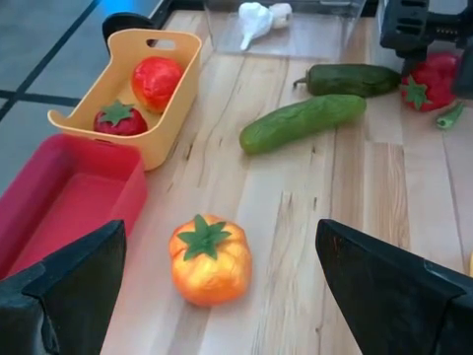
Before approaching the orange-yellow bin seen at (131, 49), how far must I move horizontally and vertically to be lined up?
10.3cm left, 7.7cm up.
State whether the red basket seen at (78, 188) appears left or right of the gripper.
Left.
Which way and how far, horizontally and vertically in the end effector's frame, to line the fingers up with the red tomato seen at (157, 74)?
5.8cm left, 4.4cm up.
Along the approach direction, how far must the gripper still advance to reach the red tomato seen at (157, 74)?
35.0cm.
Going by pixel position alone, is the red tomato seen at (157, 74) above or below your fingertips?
Above.
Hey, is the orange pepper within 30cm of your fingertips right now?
Yes.
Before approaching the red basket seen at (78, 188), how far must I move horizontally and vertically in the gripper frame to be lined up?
15.4cm left, 9.1cm down.
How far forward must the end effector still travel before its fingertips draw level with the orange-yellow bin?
41.8cm.
